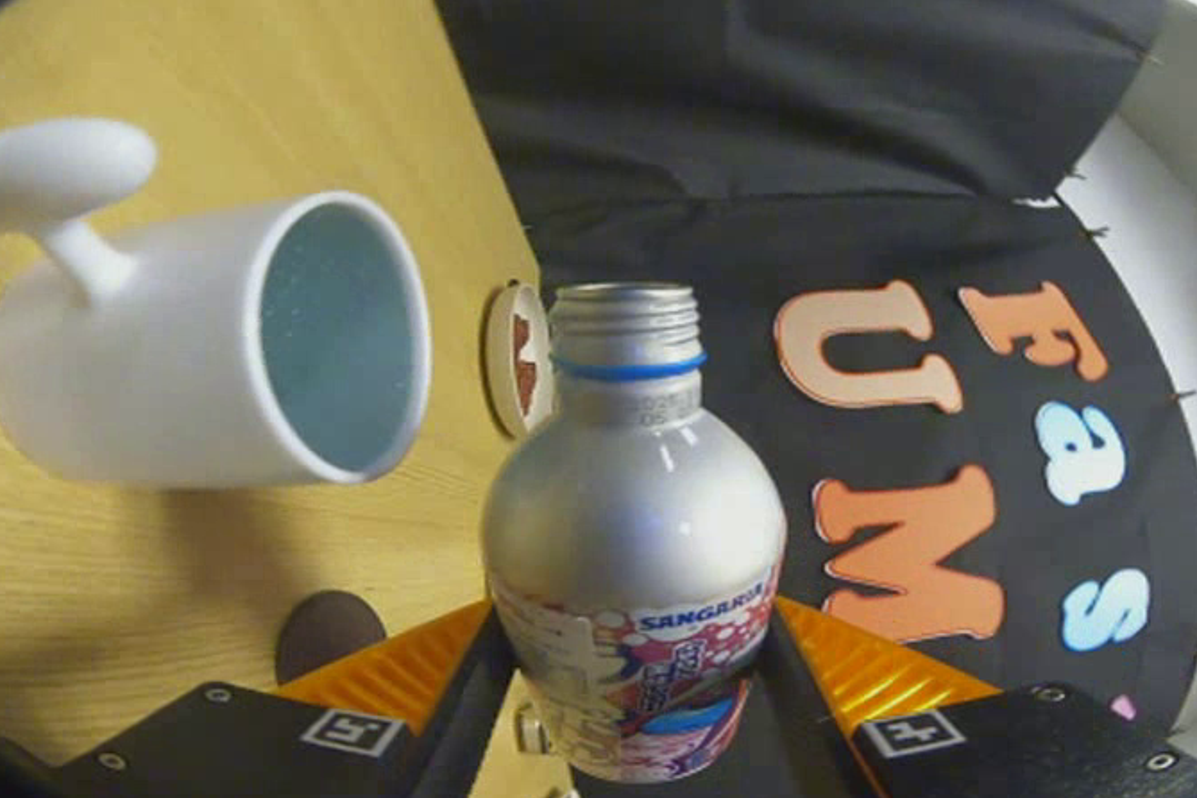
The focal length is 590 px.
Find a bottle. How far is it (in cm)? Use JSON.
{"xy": [634, 528], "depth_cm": 10.0}
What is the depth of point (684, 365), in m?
0.105
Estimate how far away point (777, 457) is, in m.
0.827
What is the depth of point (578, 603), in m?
0.101
